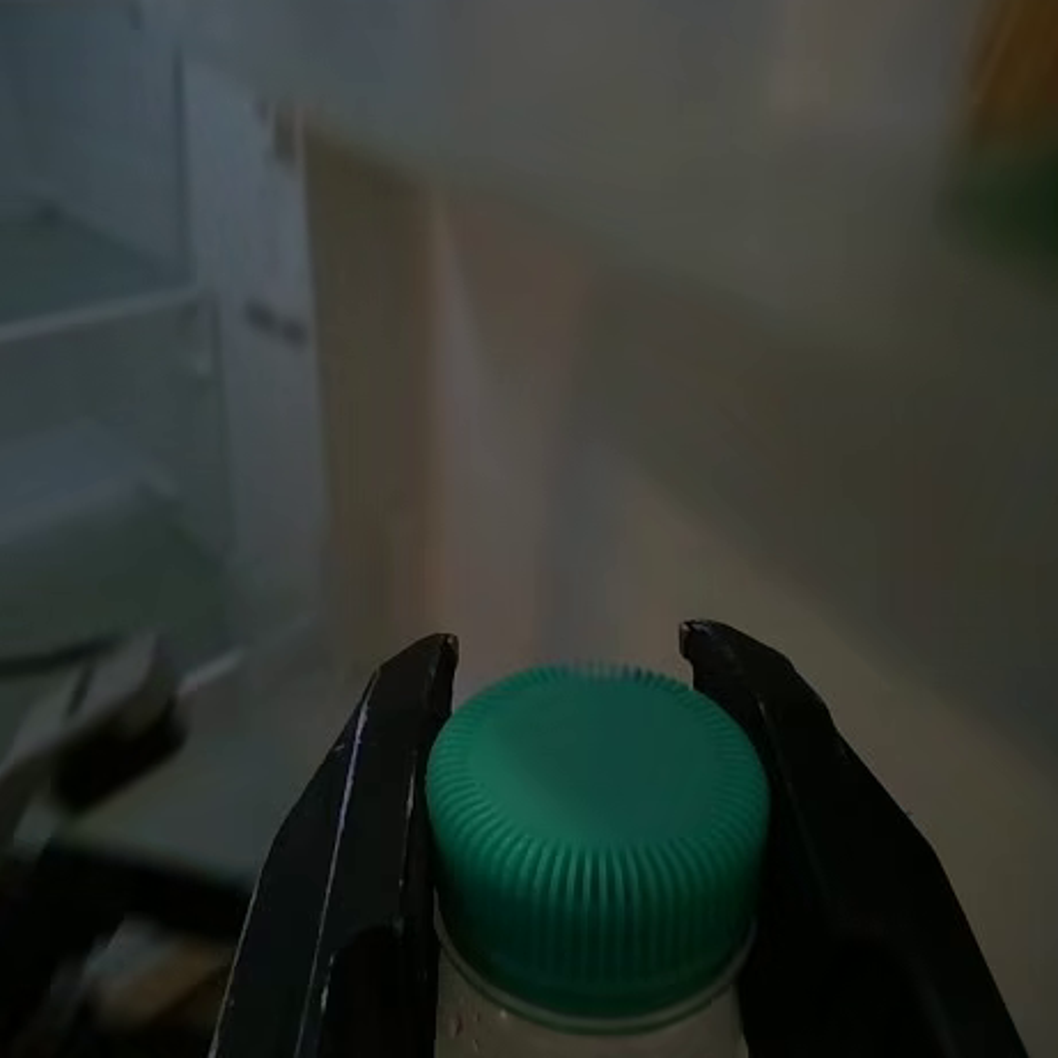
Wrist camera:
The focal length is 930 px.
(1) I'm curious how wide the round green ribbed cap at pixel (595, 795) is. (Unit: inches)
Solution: I'd put it at 0.9 inches.
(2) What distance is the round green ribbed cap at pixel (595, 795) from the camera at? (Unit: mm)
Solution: The round green ribbed cap at pixel (595, 795) sits about 68 millimeters away.
